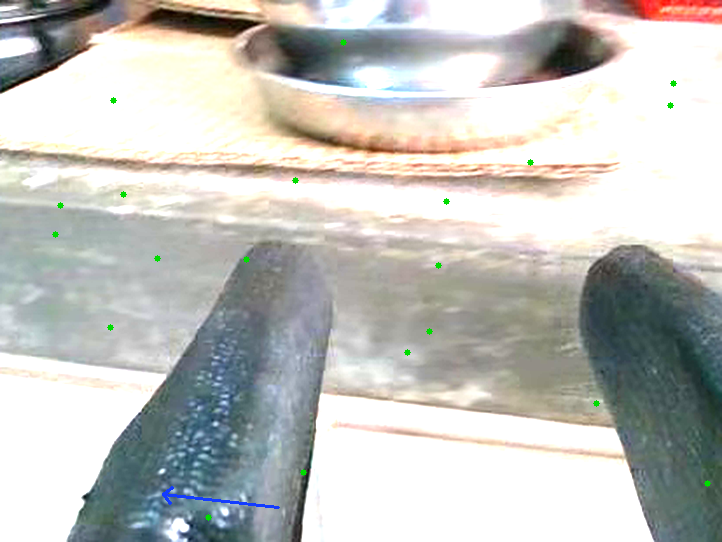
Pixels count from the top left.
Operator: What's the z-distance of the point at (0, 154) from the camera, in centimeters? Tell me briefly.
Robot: About 28.8 centimeters from the camera.
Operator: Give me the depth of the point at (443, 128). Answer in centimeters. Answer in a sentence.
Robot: The depth is 25.0 centimeters.
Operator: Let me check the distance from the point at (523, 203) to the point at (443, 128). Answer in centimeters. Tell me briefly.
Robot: ~3.9 centimeters
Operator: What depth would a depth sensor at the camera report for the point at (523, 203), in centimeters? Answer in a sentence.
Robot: The camera is 25.0 centimeters from the point at (523, 203).
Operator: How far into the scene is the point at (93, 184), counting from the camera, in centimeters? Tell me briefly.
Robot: Looks like 26.7 centimeters.
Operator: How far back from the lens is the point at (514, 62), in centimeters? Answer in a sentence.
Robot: The depth is 27.2 centimeters.
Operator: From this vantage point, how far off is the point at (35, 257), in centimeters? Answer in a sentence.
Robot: That's 27.2 centimeters.
